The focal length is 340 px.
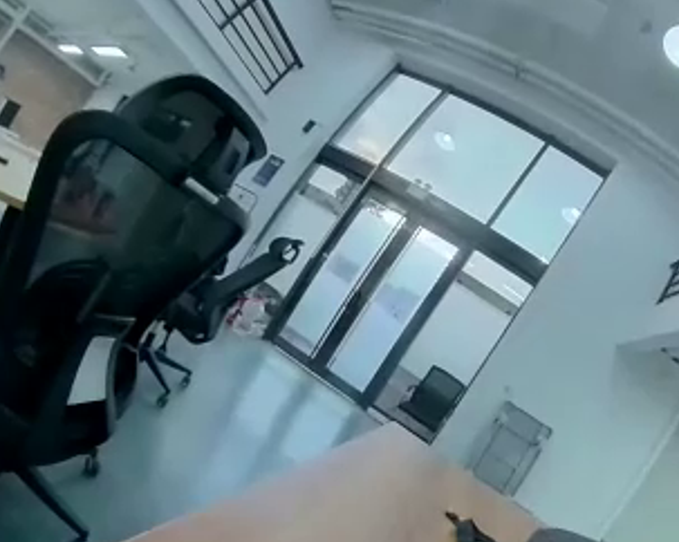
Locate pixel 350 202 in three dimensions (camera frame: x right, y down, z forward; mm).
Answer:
(138, -941, 4942)

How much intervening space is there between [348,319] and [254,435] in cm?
254.2

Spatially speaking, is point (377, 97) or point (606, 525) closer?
point (606, 525)

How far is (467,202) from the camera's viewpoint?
444.4cm

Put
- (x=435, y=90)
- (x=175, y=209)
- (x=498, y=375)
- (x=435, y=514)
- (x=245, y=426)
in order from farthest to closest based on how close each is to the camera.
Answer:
(x=435, y=90), (x=498, y=375), (x=245, y=426), (x=175, y=209), (x=435, y=514)

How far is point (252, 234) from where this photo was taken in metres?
5.133

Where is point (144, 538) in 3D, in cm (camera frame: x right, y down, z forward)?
(-14.8, 16.4, 18.2)

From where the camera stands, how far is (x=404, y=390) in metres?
3.877

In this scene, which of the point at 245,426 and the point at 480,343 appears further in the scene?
the point at 480,343

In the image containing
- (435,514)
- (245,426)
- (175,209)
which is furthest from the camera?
(245,426)

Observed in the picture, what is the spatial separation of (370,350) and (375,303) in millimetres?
609

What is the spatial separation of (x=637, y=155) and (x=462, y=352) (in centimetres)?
360.2

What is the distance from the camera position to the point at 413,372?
3932mm

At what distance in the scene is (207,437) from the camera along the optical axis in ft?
5.570

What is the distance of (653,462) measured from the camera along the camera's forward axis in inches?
90.64

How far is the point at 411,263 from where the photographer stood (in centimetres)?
442.4

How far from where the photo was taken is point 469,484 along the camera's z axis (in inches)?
25.19

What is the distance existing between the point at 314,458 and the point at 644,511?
460.9 centimetres

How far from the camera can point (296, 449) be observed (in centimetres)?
211.5

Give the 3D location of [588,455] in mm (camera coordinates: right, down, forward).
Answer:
(2688, 1902, 2630)

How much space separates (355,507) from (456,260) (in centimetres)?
415.7

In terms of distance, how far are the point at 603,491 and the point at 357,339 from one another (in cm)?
359.4

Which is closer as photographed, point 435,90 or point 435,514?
point 435,514
